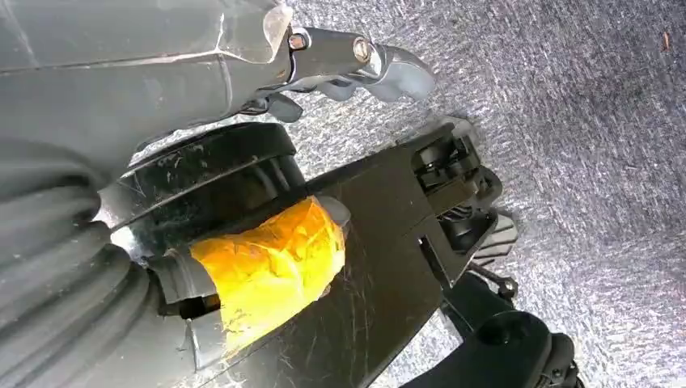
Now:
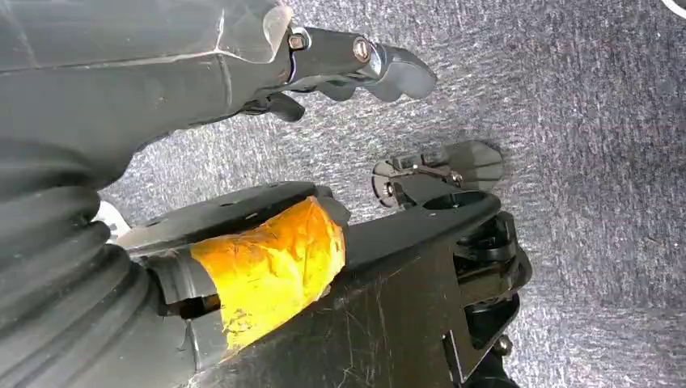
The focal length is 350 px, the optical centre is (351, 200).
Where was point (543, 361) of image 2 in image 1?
[567, 317]
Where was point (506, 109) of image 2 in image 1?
[463, 79]
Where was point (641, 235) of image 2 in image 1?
[621, 165]
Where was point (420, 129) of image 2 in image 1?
[390, 119]
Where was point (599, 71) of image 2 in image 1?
[537, 23]
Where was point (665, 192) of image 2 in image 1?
[630, 118]
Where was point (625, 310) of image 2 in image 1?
[629, 243]
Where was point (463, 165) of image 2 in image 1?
hidden
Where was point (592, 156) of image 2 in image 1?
[554, 102]
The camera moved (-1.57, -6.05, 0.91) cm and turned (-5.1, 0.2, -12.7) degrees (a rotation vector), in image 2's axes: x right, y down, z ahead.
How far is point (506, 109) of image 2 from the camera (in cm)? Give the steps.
Match in image 1: (463, 79)
Lens distortion: small
With the camera's turn undone = (463, 79) rotated by (5.1, -0.2, 12.7) degrees = (493, 72)
Disparity in y = 72 - 109 = -37 px
Pixels from centre = 72 - 200 = -128 px
Depth = (focal length · move down - pixels from centre · move ahead) / disparity = (350 · (-6.05) - (-128) · 0.91) / (-37) = (-2117.5 - (-116.48)) / (-37) = -2001.02 / (-37) = 54.1 cm
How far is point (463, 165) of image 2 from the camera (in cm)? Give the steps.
Match in image 1: hidden, so can't triangulate
Estimated depth ≈ 57.9 cm
